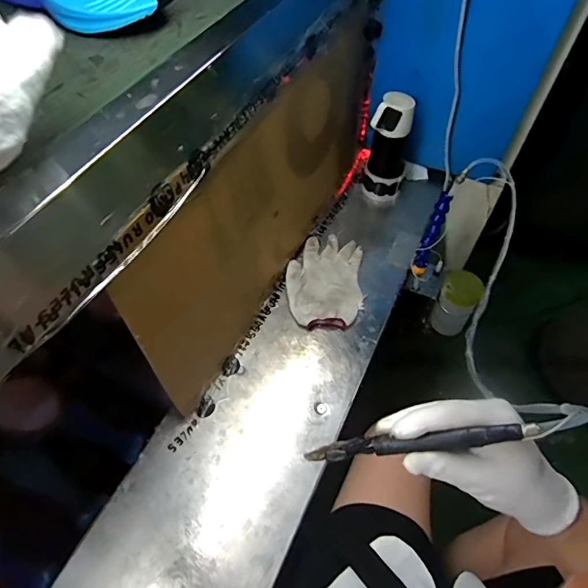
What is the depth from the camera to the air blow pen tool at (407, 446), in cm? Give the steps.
Edges: (305, 454), (539, 431)
Real size across the line of sight ~ 16.6 cm
Size in pixels = sqrt((539 - 305)**2 + (454 - 431)**2) = 235 px
Focal length ~ 440 px
Distance = focal length * real size / size in pixels = 440 * 16.6 / 235 = 31.1 cm
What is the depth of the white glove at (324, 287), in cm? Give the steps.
Edges: (331, 234), (331, 327)
Real size across the line of sight ~ 16.7 cm
Size in pixels = 327 - 234 = 93 px
Distance = focal length * real size / size in pixels = 440 * 16.7 / 93 = 79.0 cm
